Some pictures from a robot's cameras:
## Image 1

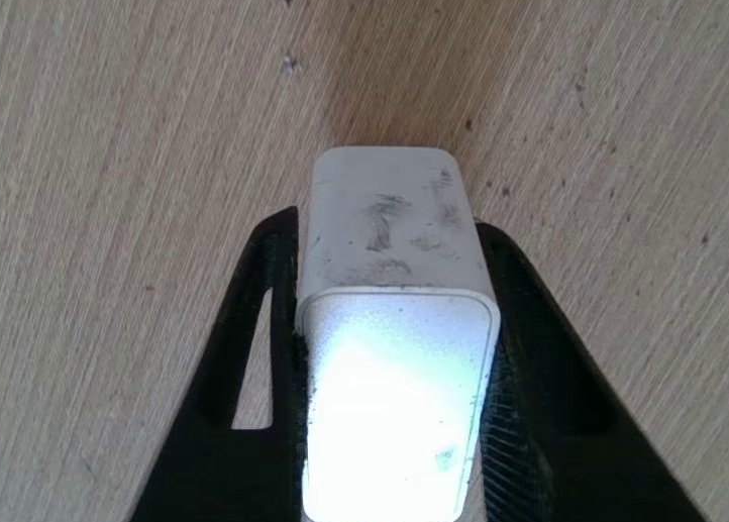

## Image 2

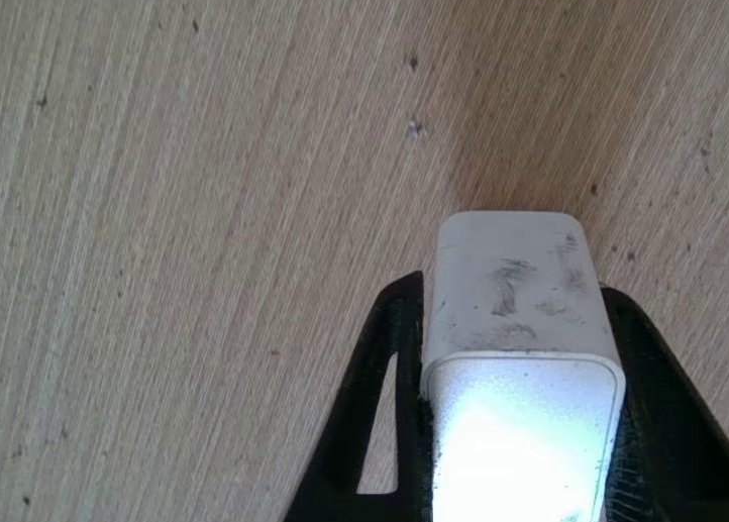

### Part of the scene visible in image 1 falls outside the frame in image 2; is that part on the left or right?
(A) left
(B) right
B

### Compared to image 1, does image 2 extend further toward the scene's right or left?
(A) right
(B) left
B

